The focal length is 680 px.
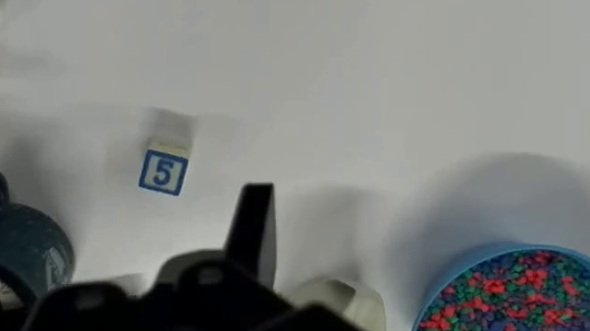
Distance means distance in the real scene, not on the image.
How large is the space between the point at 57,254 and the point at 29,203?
0.049 m

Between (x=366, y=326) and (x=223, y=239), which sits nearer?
(x=366, y=326)

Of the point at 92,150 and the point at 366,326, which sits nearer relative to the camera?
the point at 366,326

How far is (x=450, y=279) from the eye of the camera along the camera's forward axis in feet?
1.593

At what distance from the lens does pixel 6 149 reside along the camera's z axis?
1.648 ft

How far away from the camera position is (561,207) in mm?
539

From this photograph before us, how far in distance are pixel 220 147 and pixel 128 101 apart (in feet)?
0.240

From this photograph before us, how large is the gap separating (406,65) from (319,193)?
11.9 cm

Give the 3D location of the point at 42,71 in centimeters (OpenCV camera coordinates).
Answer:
(-17.7, -6.7, 48.3)

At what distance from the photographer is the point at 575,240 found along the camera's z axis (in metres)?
0.550

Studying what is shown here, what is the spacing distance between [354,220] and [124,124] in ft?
0.619

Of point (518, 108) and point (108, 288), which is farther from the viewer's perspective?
point (518, 108)

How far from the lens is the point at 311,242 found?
0.539 m

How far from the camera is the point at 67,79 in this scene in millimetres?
486

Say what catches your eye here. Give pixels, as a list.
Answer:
- beige mug [368, 313]

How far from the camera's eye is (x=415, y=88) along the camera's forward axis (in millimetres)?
499

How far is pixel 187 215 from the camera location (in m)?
0.525

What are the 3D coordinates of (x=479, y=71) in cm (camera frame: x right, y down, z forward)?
(13.8, -7.1, 49.7)
